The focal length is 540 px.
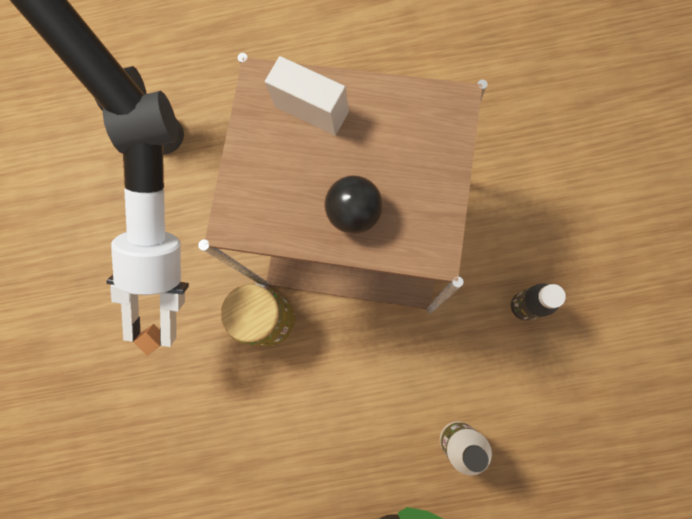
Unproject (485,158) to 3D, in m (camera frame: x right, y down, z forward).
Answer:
(0.227, -0.164, 0.885)

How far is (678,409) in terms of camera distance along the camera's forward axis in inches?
31.41

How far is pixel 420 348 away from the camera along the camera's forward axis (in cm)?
83.8

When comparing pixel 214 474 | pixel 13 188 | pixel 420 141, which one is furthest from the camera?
pixel 13 188

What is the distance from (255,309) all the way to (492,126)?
0.489 metres

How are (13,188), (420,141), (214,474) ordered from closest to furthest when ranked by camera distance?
(420,141), (214,474), (13,188)

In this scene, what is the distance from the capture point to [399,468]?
31.83 inches

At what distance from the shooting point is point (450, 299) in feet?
2.782

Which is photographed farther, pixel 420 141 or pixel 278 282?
pixel 278 282

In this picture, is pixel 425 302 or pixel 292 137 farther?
pixel 425 302

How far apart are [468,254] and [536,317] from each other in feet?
0.489

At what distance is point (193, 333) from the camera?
86.5 cm

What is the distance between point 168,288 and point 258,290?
14.1 centimetres

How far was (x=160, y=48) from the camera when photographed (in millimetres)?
959

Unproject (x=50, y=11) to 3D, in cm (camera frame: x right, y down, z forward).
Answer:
(-26.5, -22.2, 48.8)

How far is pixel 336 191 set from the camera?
0.508 meters

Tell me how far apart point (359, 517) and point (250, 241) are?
0.480 metres

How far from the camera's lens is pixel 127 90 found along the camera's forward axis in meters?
0.535

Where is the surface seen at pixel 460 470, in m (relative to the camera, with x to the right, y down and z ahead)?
(0.147, 0.270, 0.696)

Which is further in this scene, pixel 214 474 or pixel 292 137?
pixel 214 474

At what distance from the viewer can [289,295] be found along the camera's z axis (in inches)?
34.08

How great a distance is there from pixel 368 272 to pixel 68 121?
586mm

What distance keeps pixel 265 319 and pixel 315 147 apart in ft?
0.860
